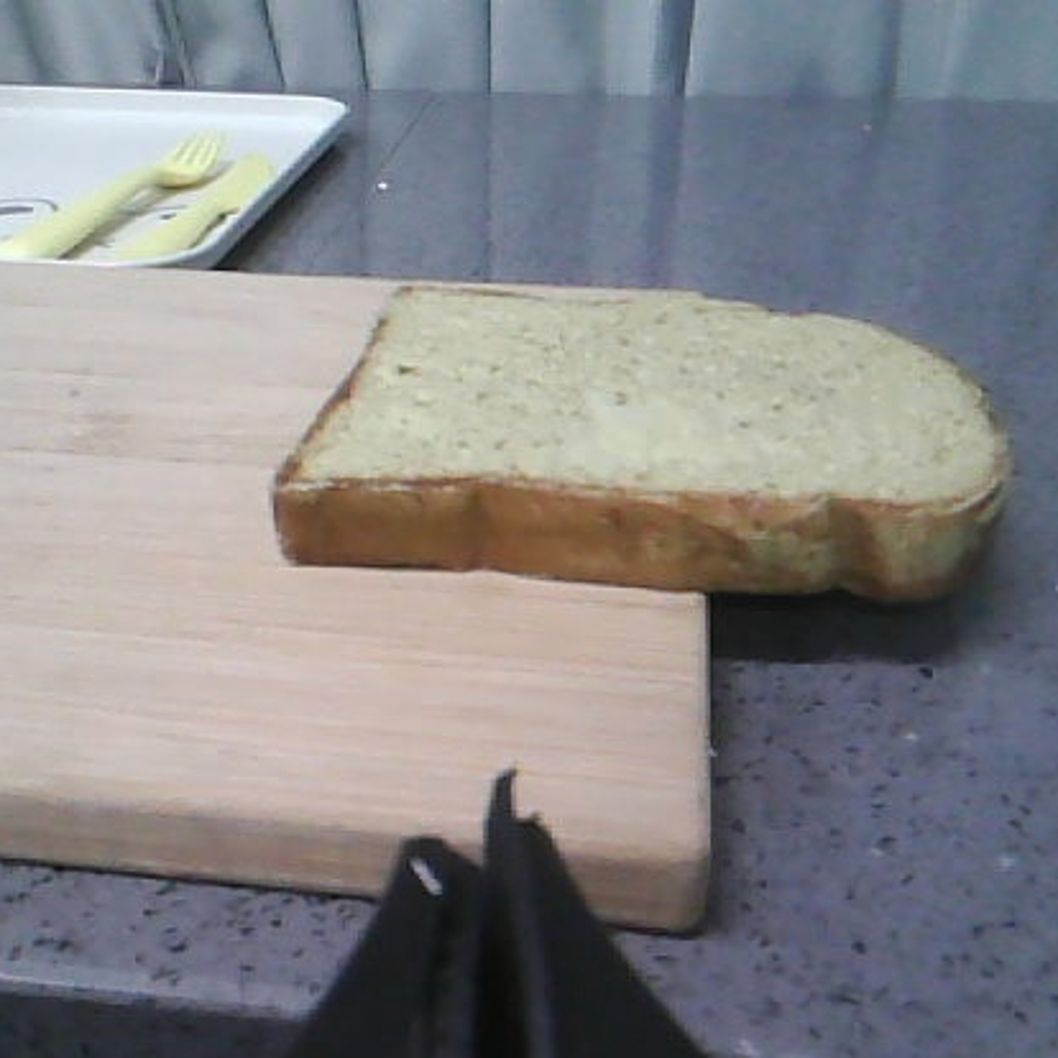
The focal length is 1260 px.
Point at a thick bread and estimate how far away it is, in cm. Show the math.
Location: (801, 479)
Endpoints: (320, 416), (1008, 465)
Apparent size = √((1008 − 320)² + (465 − 416)²) = 690 px
True size ≈ 14.0 cm
Depth = focal length × true size ÷ apparent size = 1260 × 14.0 ÷ 690 = 25.6 cm
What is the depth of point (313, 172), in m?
0.574
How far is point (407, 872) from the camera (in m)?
0.103
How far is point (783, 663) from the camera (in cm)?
25.0
